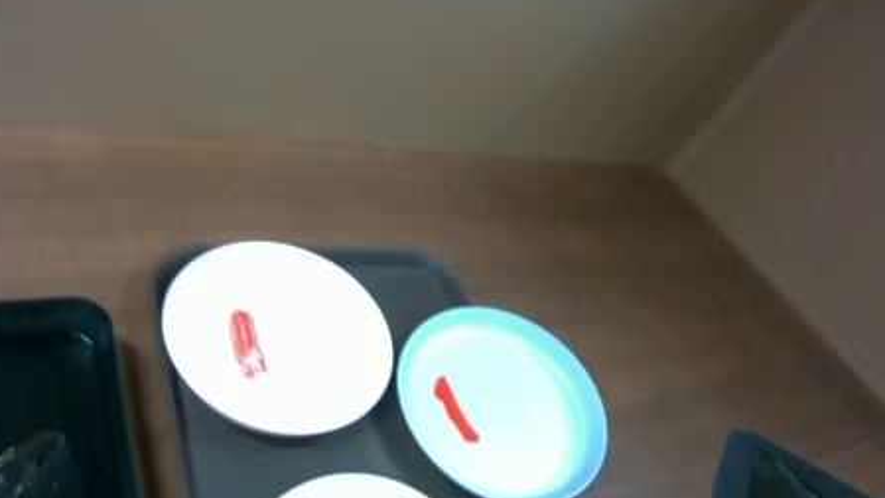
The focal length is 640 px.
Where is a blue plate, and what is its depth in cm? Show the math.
Pixel: (503, 408)
Opposite edges: (421, 325), (584, 488)
Size in pixels = sqrt((584 - 421)^2 + (488 - 325)^2) = 231 px
Actual size ≈ 18.7 cm
Distance from the camera = focal length * actual size / size in pixels = 640 * 18.7 / 231 = 51.8 cm
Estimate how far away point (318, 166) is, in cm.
70.1
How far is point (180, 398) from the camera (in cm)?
45.1
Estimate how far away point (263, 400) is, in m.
0.471
